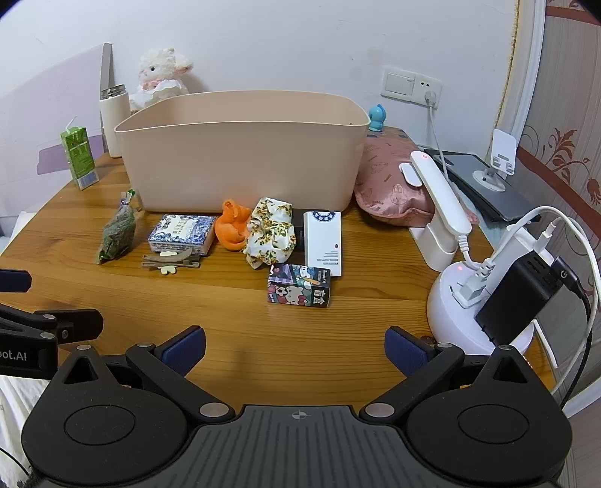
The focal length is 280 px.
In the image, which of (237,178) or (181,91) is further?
(181,91)

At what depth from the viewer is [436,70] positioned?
22.40 inches

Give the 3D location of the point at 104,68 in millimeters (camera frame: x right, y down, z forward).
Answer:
(-568, -565, 510)

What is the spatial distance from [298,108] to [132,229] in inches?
12.15

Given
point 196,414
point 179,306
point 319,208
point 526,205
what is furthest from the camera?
point 526,205

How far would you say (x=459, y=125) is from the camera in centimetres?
67.5

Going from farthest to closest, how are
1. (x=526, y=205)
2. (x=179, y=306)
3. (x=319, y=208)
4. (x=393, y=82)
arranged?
(x=393, y=82) → (x=526, y=205) → (x=319, y=208) → (x=179, y=306)

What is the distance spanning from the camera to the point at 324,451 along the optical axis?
4.5 cm

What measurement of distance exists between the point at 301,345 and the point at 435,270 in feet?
0.560

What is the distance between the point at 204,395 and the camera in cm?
6.3

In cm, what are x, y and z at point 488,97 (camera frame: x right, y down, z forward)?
(56.6, -49.9, 59.2)

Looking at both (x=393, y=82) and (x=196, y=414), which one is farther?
(x=393, y=82)

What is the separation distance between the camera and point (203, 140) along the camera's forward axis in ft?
0.803

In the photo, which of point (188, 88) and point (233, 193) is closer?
point (233, 193)

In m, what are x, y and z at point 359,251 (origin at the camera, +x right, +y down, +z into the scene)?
(0.062, -0.012, 0.294)

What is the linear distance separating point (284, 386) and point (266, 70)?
0.734m

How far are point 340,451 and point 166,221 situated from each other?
28.9cm

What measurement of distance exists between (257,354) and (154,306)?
0.106 meters

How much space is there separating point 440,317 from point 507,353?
140 mm

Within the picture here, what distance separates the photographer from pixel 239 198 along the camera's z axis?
0.300m

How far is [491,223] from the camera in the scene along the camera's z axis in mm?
520

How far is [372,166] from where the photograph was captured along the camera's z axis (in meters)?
0.337

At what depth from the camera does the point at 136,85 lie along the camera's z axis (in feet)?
1.972
